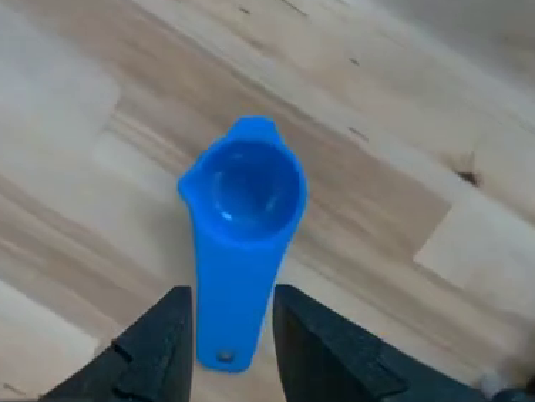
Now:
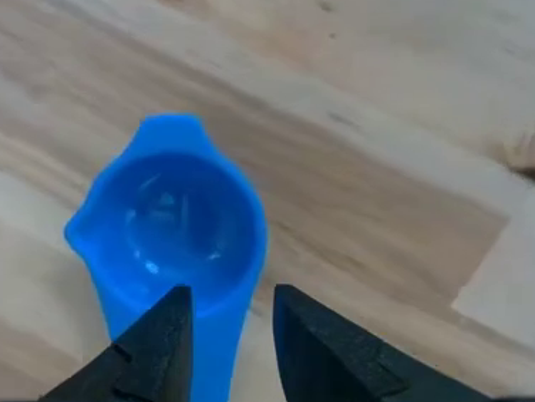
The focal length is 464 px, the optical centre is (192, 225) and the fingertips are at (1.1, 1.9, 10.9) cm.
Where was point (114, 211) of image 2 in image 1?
[210, 175]
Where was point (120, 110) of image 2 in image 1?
[215, 112]
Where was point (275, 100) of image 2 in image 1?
[317, 116]
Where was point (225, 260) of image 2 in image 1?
[273, 216]
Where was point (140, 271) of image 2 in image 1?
[220, 217]
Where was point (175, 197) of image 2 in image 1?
[250, 170]
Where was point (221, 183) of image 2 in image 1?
[283, 163]
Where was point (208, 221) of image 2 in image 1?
[267, 188]
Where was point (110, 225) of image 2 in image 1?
[206, 184]
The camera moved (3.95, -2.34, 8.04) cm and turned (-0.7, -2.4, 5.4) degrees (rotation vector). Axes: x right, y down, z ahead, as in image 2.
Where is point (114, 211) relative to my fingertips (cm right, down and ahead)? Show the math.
In image 1: (210, 175)
Lens distortion: small
Corrected for the turn = (210, 175) rotated by (0.7, 2.4, -5.4) degrees = (224, 167)
Parallax in x = 224 - 114 = 110 px
Pixels from centre = 224 - 192 = 32 px
Depth = (focal length * move right - pixels from centre * move ahead) / parallax = (464 * 3.95 - 32 * 8.04) / 110 = (1832.8 - 257.28) / 110 = 1575.52 / 110 = 14.3 cm
Right of the camera = (x - centre x) * depth / focal length = (114 - 192) * 14.3 / 464 = -2.4 cm
Down from the camera = (y - centre y) * depth / focal length = (211 - 225) * 14.3 / 464 = -0.4 cm
Offset = (right, down, depth) - fingertips = (-2.4, -0.4, 14.3) - (1.1, 1.9, 10.9) = (-3.5, -2.3, 3.4) cm
Between the fingers? no
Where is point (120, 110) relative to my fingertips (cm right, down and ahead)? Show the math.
In image 1: (215, 112)
Lens distortion: small
Corrected for the turn = (215, 112) rotated by (0.7, 2.4, -5.4) degrees = (224, 103)
Parallax in x = 224 - 120 = 104 px
Pixels from centre = 224 - 192 = 32 px
Depth = (focal length * move right - pixels from centre * move ahead) / parallax = (464 * 3.95 - 32 * 8.04) / 104 = (1832.8 - 257.28) / 104 = 1575.52 / 104 = 15.1 cm
Right of the camera = (x - centre x) * depth / focal length = (120 - 192) * 15.1 / 464 = -2.3 cm
Down from the camera = (y - centre y) * depth / focal length = (110 - 225) * 15.1 / 464 = -3.7 cm
Offset = (right, down, depth) - fingertips = (-2.3, -3.7, 15.1) - (1.1, 1.9, 10.9) = (-3.4, -5.6, 4.2) cm
Between the fingers? no
